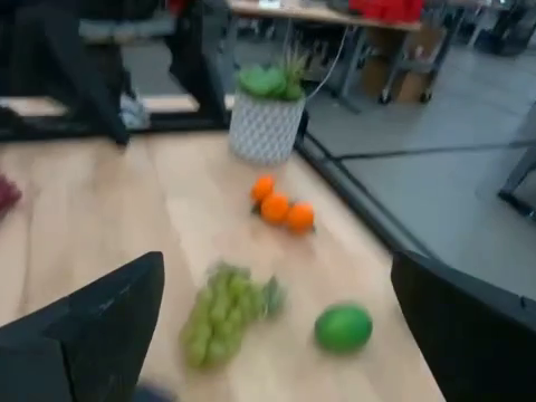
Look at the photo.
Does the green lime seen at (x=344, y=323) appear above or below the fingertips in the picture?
below

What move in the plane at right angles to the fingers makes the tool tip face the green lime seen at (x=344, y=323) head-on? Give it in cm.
9.9 right / 20.2 down

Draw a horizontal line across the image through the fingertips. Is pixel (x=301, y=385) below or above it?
below

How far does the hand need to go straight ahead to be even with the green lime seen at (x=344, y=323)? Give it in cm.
22.4

